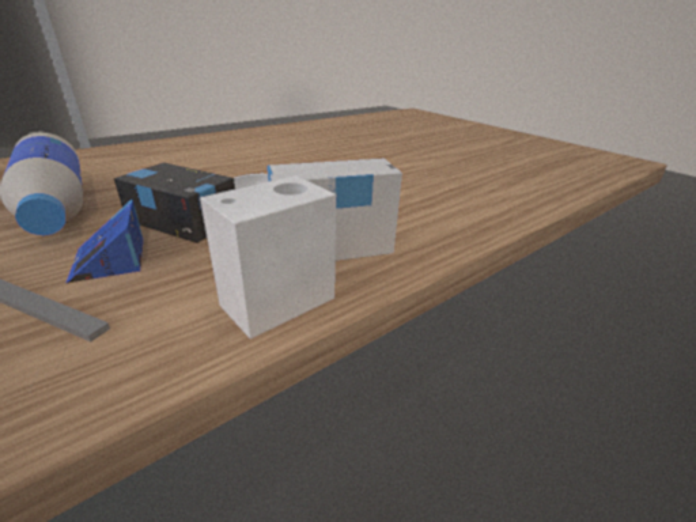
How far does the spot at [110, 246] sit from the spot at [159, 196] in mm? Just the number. 64
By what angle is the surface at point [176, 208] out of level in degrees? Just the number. 90
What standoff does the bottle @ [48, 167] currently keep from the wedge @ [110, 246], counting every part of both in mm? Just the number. 18
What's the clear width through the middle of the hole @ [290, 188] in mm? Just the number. 20
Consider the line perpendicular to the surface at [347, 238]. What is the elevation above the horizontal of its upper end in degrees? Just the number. 0
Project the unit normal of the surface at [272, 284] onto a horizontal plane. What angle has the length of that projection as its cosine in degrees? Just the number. 0
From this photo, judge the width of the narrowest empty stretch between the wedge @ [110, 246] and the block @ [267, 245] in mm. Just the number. 78
